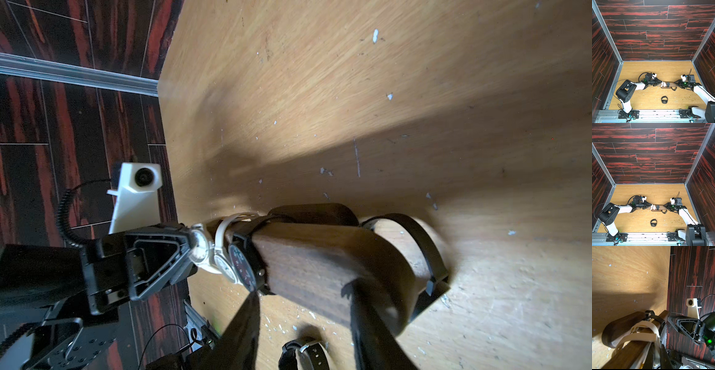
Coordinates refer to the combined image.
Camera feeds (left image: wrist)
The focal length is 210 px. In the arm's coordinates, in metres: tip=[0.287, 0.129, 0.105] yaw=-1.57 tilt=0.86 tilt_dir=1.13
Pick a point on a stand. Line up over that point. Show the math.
Stand: pixel (320, 262)
Going straight down, the gripper lands at: (321, 288)
Error right in the picture ≈ 0.001 m
Error up in the picture ≈ 0.013 m
Picture right, in the arm's axes = (cos(yaw), sin(yaw)) = (cos(-1.57), sin(-1.57)) = (0.001, -1.000)
Picture up, in the arm's axes = (-sin(yaw), cos(yaw)) = (1.000, 0.001)
Move = error right * picture right + error up * picture up = 0.001 * (0.001, -1.000) + 0.013 * (1.000, 0.001) = (0.013, -0.001) m
Goal = tip + move = (0.287, 0.129) + (0.013, -0.001) = (0.300, 0.128) m
Length of the move = sqrt(0.013^2 + (-0.001)^2) = 0.013 m
Lined up already (within 0.02 m)? 0.013 < 0.02, so yes
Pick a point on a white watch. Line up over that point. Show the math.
White watch: pixel (200, 249)
Going straight down, the gripper lands at: (321, 288)
Error right in the picture ≈ -0.141 m
Error up in the picture ≈ -0.023 m, ignoring height (the point only appears above the landing spot because of the viewpoint)
Picture right, in the arm's axes = (cos(yaw), sin(yaw)) = (cos(-1.57), sin(-1.57)) = (0.001, -1.000)
Picture up, in the arm's axes = (-sin(yaw), cos(yaw)) = (1.000, 0.001)
Move = error right * picture right + error up * picture up = -0.141 * (0.001, -1.000) + (-0.023) * (1.000, 0.001) = (-0.023, 0.141) m
Goal = tip + move = (0.287, 0.129) + (-0.023, 0.141) = (0.264, 0.270) m
Length of the move = sqrt((-0.023)^2 + 0.141^2) = 0.143 m
Lined up already (within 0.02 m)? 0.143 >= 0.02, so no
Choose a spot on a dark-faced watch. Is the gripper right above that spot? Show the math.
Dark-faced watch: pixel (245, 269)
Going straight down, the gripper lands at: (321, 288)
Error right in the picture ≈ -0.065 m
Error up in the picture ≈ -0.014 m, ignoring height (the point only appears above the landing spot because of the viewpoint)
Picture right, in the arm's axes = (cos(yaw), sin(yaw)) = (cos(-1.57), sin(-1.57)) = (0.001, -1.000)
Picture up, in the arm's axes = (-sin(yaw), cos(yaw)) = (1.000, 0.001)
Move = error right * picture right + error up * picture up = -0.065 * (0.001, -1.000) + (-0.014) * (1.000, 0.001) = (-0.014, 0.065) m
Goal = tip + move = (0.287, 0.129) + (-0.014, 0.065) = (0.273, 0.194) m
Length of the move = sqrt((-0.014)^2 + 0.065^2) = 0.066 m
Lined up (within 0.02 m)? 0.066 >= 0.02, so no
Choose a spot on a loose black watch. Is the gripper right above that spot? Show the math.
Loose black watch: pixel (303, 355)
Going straight down, the gripper lands at: (321, 288)
Error right in the picture ≈ -0.082 m
Error up in the picture ≈ -0.146 m
Picture right, in the arm's axes = (cos(yaw), sin(yaw)) = (cos(-1.57), sin(-1.57)) = (0.001, -1.000)
Picture up, in the arm's axes = (-sin(yaw), cos(yaw)) = (1.000, 0.001)
Move = error right * picture right + error up * picture up = -0.082 * (0.001, -1.000) + (-0.146) * (1.000, 0.001) = (-0.146, 0.082) m
Goal = tip + move = (0.287, 0.129) + (-0.146, 0.082) = (0.141, 0.211) m
Length of the move = sqrt((-0.146)^2 + 0.082^2) = 0.167 m
Lined up (within 0.02 m)? 0.167 >= 0.02, so no
